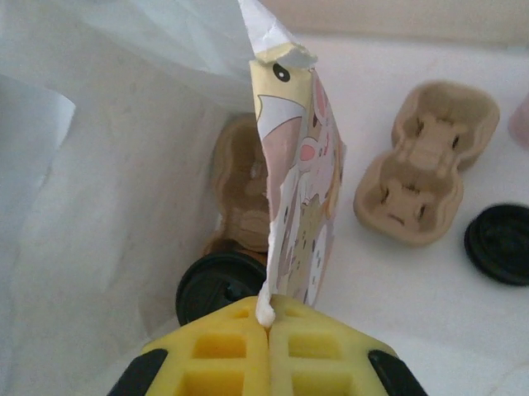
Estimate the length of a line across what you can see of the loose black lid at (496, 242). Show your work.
Actual size: about 8.5 cm
Edge pixels: (496, 205), (496, 280)
Size in the image = 280 - 205 = 75 px
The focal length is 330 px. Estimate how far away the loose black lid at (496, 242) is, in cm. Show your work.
Distance from the camera = focal length * actual size / size in the image = 330 * 8.5 / 75 = 37.4 cm
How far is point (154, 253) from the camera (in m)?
0.24
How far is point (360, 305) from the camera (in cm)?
39.8
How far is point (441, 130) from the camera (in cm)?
42.8
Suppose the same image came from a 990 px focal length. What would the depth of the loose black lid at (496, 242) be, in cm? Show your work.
Distance from the camera = focal length * actual size / size in the image = 990 * 8.5 / 75 = 112.2 cm
